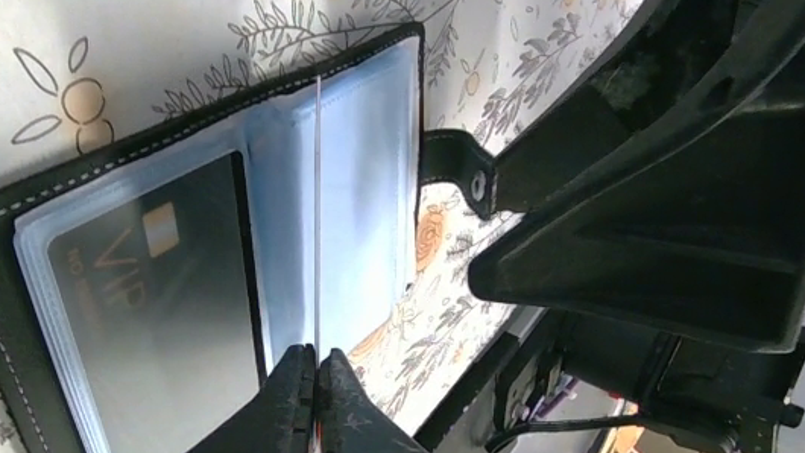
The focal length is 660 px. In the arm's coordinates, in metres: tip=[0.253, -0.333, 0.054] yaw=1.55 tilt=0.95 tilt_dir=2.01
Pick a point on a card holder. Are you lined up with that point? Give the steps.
Card holder: pixel (281, 172)
Spot straight below the gripper: (211, 312)
Gap right in the picture ≈ 0.026 m
Gap up in the picture ≈ 0.032 m
Picture right, in the arm's axes = (cos(yaw), sin(yaw)) = (cos(1.55), sin(1.55)) = (0.021, 1.000)
Picture up, in the arm's axes = (-sin(yaw), cos(yaw)) = (-1.000, 0.021)
Move = gap right × picture right + gap up × picture up = 0.026 × (0.021, 1.000) + 0.032 × (-1.000, 0.021) = (-0.031, 0.027) m
Goal = tip + move = (0.253, -0.333) + (-0.031, 0.027) = (0.222, -0.306) m
Distance to move = √((-0.031)² + 0.027²) = 0.041 m
Lined up (within 0.02 m)? 0.041 ≥ 0.02, so no
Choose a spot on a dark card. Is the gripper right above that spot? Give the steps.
Dark card: pixel (152, 265)
Spot straight below the gripper: (211, 312)
Gap right in the picture ≈ -0.015 m
Gap up in the picture ≈ 0.021 m
Picture right, in the arm's axes = (cos(yaw), sin(yaw)) = (cos(1.55), sin(1.55)) = (0.021, 1.000)
Picture up, in the arm's axes = (-sin(yaw), cos(yaw)) = (-1.000, 0.021)
Move = gap right × picture right + gap up × picture up = -0.015 × (0.021, 1.000) + 0.021 × (-1.000, 0.021) = (-0.021, -0.015) m
Goal = tip + move = (0.253, -0.333) + (-0.021, -0.015) = (0.232, -0.348) m
Distance to move = √((-0.021)² + (-0.015)²) = 0.026 m
Lined up (within 0.02 m)? 0.026 ≥ 0.02, so no
